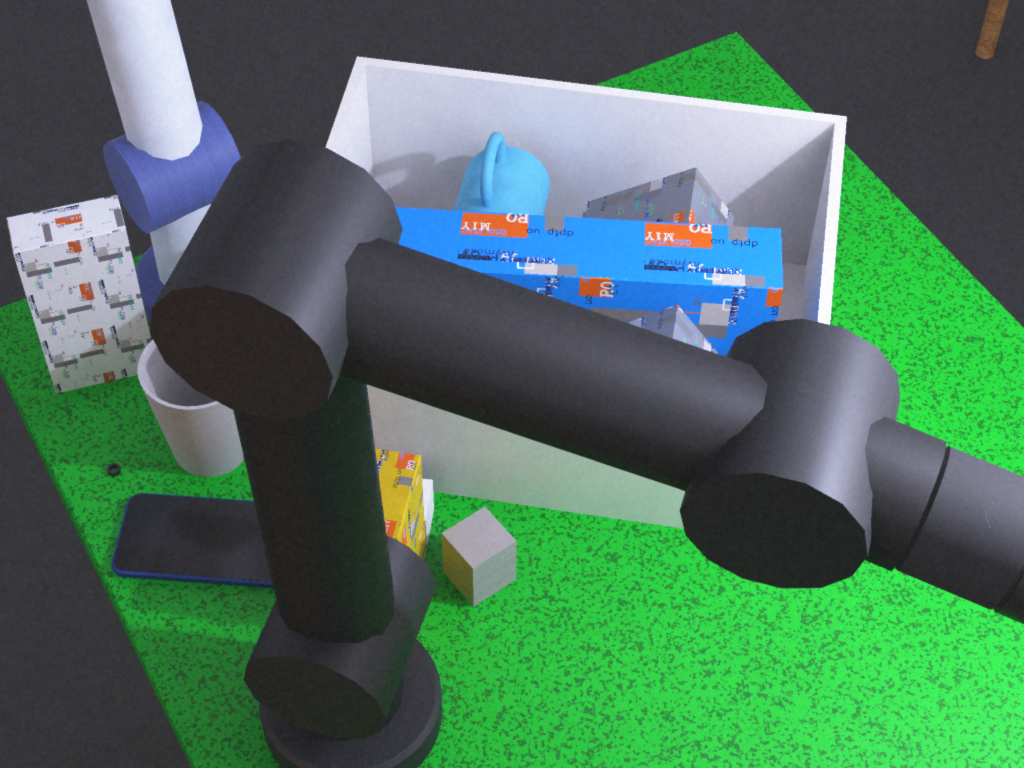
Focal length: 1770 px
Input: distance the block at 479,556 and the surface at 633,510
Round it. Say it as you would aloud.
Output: Fourteen centimetres.
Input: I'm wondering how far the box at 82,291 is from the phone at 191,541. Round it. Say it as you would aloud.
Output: Twenty-one centimetres.
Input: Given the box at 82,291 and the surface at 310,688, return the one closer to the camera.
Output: The surface at 310,688.
